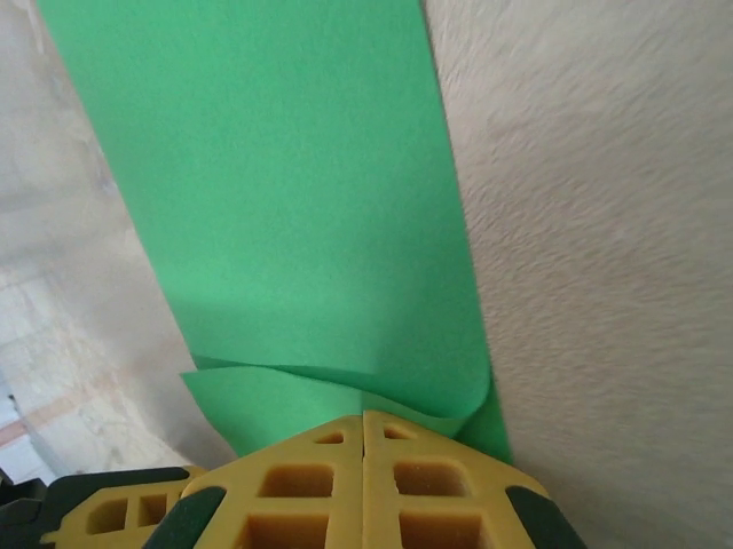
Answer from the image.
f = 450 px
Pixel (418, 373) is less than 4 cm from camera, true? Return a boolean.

false

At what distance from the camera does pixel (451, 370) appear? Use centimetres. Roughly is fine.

8 cm

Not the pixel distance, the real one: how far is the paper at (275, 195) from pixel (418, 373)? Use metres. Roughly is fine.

0.04 m

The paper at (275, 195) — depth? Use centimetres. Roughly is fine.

9 cm

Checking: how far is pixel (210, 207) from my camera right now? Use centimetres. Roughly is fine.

11 cm

